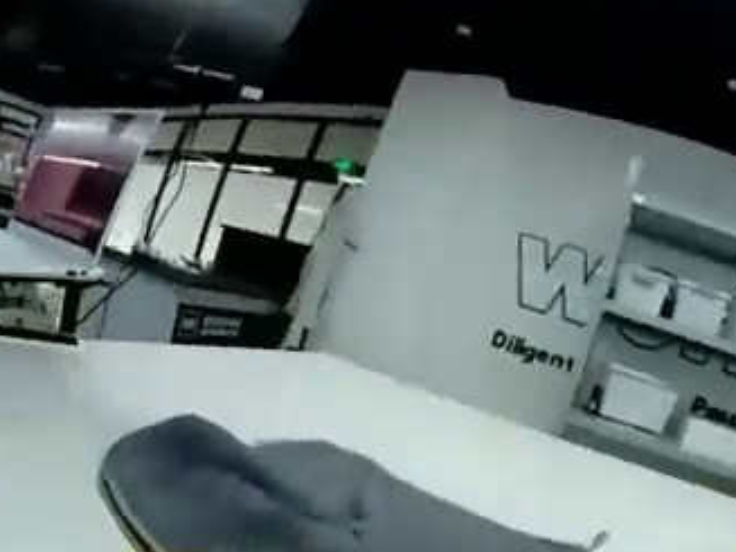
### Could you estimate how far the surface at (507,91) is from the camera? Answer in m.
3.10 m

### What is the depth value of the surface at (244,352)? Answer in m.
1.07 m

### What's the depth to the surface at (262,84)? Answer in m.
0.64 m

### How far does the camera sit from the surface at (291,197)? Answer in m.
4.58 m

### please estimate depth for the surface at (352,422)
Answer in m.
0.75 m

